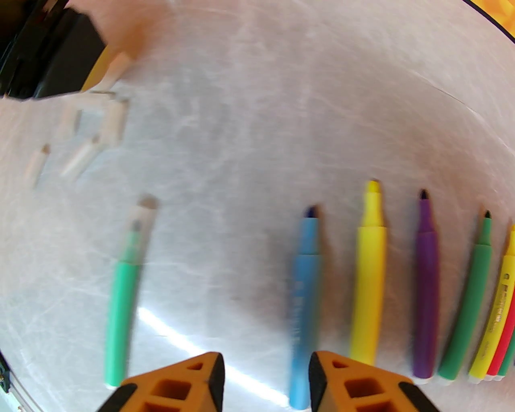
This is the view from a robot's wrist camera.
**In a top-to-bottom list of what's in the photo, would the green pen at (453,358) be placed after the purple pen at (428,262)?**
yes

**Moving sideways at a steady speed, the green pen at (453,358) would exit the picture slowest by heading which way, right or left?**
left

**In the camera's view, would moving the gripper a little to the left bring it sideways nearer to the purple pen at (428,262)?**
no

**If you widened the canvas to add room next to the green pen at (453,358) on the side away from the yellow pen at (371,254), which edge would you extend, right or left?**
right

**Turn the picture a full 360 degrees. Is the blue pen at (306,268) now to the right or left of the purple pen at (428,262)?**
left

